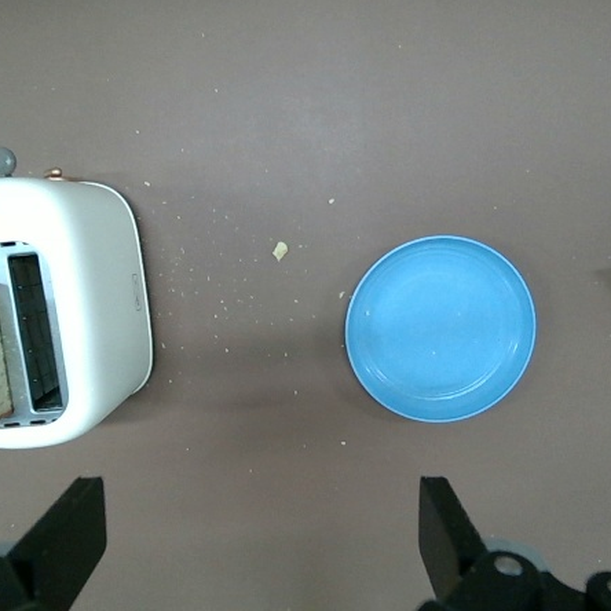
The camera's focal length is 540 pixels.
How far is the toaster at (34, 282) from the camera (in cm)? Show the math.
True span ~ 21.5 cm
Edges: (20, 178), (57, 444)
Span in pixels = sqrt((57 - 20)**2 + (444 - 178)**2) = 269 px
Depth = focal length * true span / span in pixels = 540 * 21.5 / 269 = 43.2 cm
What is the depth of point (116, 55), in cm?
54.9
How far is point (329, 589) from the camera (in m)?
0.620
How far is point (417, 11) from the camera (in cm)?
53.7
